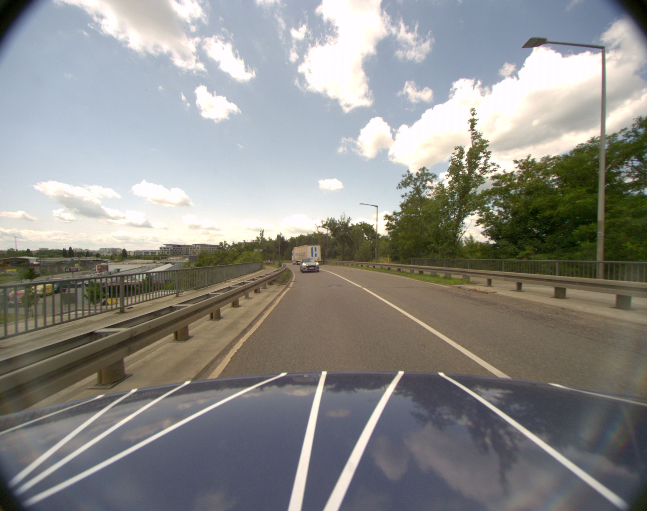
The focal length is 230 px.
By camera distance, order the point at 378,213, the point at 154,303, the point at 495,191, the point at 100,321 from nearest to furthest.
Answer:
the point at 100,321
the point at 154,303
the point at 495,191
the point at 378,213

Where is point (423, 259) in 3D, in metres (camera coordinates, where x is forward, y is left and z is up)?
(21.74, -9.49, -0.10)

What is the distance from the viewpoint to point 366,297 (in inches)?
350

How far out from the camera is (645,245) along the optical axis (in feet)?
24.3

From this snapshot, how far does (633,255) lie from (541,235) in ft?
25.7

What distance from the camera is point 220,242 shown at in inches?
2268

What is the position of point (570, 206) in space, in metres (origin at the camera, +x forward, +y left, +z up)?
(9.71, -10.52, 2.19)

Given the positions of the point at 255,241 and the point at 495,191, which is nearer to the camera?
the point at 495,191

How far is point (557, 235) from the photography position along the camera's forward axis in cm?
1310

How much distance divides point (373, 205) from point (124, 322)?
30438mm

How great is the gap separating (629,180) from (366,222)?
57472 millimetres

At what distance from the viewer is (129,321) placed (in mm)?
5668

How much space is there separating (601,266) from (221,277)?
15.6 metres

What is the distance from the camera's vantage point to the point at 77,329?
5.06 metres

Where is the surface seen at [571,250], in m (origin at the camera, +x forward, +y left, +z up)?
(12.16, -13.22, 0.41)

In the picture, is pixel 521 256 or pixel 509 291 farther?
pixel 521 256

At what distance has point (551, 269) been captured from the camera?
32.4 ft

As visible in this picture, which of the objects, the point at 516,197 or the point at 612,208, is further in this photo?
the point at 516,197

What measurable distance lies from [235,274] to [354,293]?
8542 millimetres

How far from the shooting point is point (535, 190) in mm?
14047

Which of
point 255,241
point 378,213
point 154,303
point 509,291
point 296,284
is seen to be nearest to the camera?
point 154,303

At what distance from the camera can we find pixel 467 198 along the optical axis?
588 inches

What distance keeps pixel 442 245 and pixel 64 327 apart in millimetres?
19536
